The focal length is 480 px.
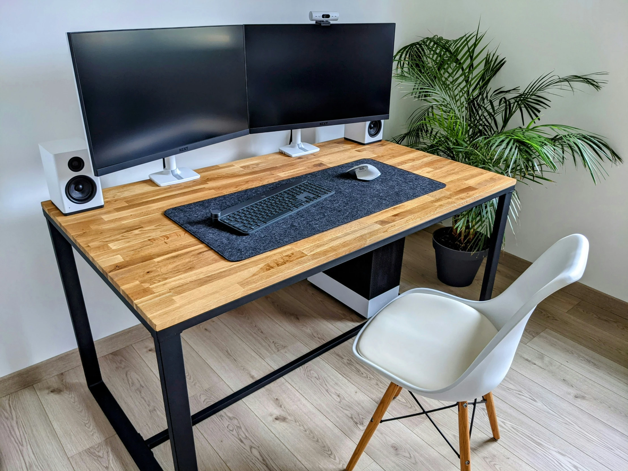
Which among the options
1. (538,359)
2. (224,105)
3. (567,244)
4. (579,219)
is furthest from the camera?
(579,219)

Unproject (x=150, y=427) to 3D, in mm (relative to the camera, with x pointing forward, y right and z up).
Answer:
(1685, -571, -671)

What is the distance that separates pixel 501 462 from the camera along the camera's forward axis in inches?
61.5

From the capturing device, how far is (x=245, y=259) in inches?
47.2

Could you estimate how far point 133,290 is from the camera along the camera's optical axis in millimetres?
1068

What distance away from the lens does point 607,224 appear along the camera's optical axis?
2.26m

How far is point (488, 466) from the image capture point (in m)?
1.55

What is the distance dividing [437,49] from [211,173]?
1402mm

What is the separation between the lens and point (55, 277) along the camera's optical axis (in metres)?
1.78

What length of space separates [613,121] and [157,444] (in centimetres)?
225

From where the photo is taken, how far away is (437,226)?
10.1 ft

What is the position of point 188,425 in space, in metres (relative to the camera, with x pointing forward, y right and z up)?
(1.12, -0.29, -0.44)

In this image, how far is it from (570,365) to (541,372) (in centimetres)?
14

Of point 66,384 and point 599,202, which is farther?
point 599,202

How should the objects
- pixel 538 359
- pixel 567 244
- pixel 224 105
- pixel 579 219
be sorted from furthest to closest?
pixel 579 219, pixel 538 359, pixel 224 105, pixel 567 244

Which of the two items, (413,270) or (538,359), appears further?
(413,270)

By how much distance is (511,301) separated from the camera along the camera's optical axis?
54.1 inches

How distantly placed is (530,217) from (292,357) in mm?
1485

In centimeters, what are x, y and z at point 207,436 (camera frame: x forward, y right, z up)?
(164, -36, -69)

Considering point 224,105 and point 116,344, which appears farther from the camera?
point 116,344

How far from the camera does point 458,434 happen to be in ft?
5.41

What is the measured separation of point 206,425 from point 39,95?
123 cm

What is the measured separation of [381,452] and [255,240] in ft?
2.81
